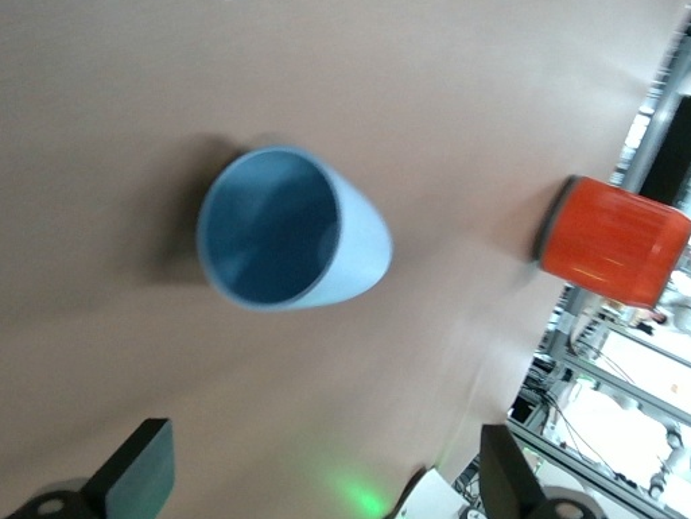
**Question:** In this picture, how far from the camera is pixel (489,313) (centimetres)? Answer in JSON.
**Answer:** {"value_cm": 78.7}

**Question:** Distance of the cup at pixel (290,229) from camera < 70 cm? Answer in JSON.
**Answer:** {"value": true}

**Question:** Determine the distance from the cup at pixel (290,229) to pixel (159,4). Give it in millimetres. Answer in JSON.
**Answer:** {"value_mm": 141}

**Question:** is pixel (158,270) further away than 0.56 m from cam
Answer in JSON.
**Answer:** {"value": false}

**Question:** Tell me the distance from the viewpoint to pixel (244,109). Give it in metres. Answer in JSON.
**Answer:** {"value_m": 0.250}

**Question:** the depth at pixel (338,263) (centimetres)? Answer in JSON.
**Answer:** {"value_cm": 25.3}

